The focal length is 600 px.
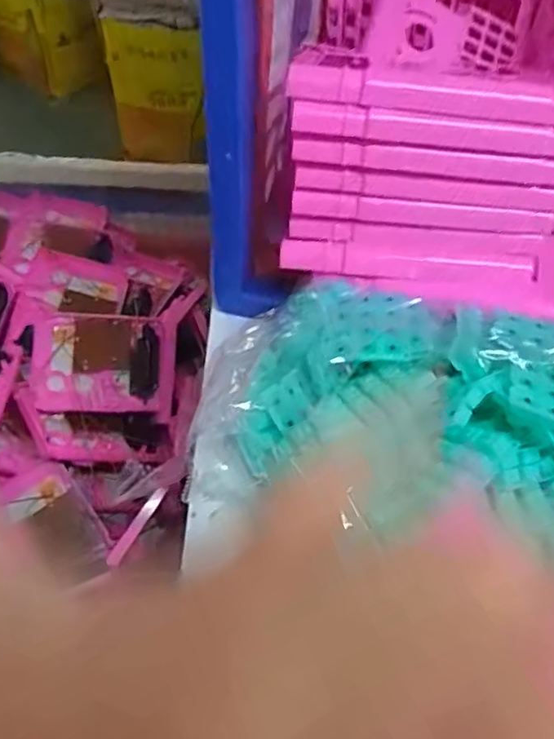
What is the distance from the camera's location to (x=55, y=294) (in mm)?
838

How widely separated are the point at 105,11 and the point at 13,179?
2.016 feet

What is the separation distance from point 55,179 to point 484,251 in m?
0.878

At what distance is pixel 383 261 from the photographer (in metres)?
0.398

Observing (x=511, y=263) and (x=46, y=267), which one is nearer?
(x=511, y=263)

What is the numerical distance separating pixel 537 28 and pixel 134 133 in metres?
1.340

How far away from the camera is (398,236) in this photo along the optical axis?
1.282 ft

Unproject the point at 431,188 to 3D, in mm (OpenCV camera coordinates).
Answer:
(94, -111, 372)

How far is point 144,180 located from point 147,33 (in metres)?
0.615

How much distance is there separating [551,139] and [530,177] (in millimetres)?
23

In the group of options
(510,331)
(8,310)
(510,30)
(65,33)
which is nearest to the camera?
(510,331)

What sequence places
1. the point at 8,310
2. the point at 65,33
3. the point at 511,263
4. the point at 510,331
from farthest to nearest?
the point at 65,33, the point at 8,310, the point at 511,263, the point at 510,331

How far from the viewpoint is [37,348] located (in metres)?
0.776

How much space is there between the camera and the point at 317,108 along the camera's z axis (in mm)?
348

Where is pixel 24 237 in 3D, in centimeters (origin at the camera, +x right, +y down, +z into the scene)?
(-40.1, -21.0, 95.5)

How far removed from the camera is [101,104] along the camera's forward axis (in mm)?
1931

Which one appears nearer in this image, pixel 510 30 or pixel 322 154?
pixel 322 154

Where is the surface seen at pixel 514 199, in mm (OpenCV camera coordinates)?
(143, -103, 368)

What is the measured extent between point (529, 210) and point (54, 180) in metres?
0.901

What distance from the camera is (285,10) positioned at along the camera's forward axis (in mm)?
399

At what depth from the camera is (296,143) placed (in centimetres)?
36.3

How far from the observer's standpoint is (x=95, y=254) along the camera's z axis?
0.944m

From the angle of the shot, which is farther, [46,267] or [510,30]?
[46,267]
